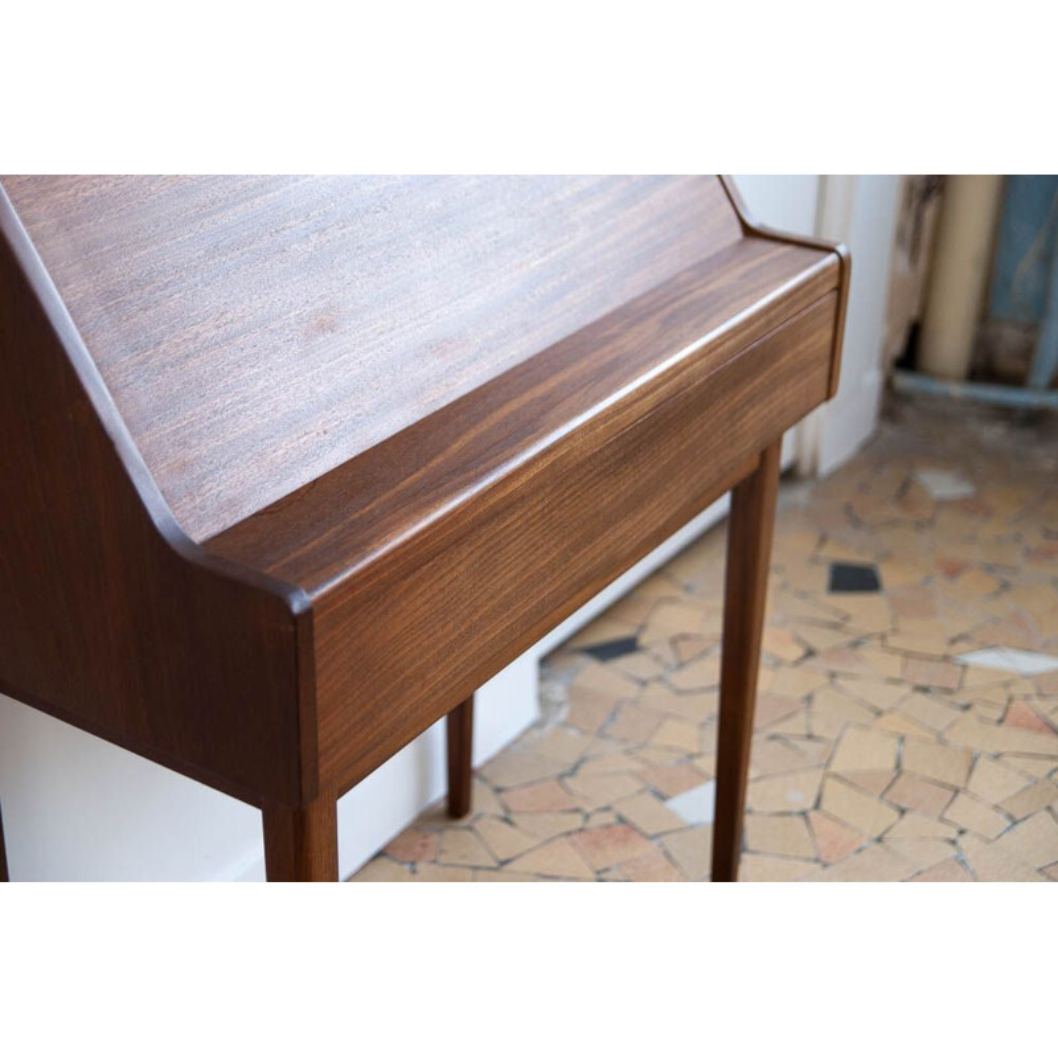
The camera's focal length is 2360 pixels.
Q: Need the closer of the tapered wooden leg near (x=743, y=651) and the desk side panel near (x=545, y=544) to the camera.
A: The desk side panel is closer to the camera.
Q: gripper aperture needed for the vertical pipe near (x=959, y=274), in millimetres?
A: Probably around 99 mm.
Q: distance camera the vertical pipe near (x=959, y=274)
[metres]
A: 4.380 m, roughly.
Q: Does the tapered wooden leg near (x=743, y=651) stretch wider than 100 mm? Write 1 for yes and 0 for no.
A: 0
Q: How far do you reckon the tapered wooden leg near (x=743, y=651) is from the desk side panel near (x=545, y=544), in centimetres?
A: They're about 66.6 cm apart.
